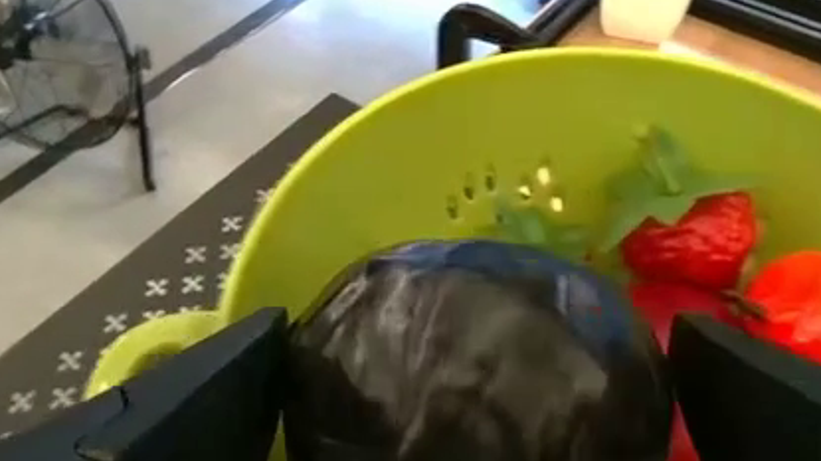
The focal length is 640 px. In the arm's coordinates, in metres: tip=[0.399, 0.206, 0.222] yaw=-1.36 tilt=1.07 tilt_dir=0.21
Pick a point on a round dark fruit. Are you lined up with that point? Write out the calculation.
Round dark fruit: at (467, 367)
Where the gripper would land if it went straight down: (476, 338)
Error right in the picture ≈ -0.003 m
Error up in the picture ≈ -0.016 m
Picture right, in the arm's axes = (cos(yaw), sin(yaw)) = (cos(-1.36), sin(-1.36)) = (0.209, -0.978)
Picture up, in the arm's axes = (-sin(yaw), cos(yaw)) = (0.978, 0.209)
Move = error right × picture right + error up × picture up = -0.003 × (0.209, -0.978) + (-0.016) × (0.978, 0.209) = (-0.016, 0.000) m
New position = tip + move = (0.399, 0.206) + (-0.016, 0.000) = (0.383, 0.206) m
Length of the move = √((-0.016)² + 0.000²) = 0.016 m
Lined up (within 0.02 m)? 0.016 < 0.02, so yes
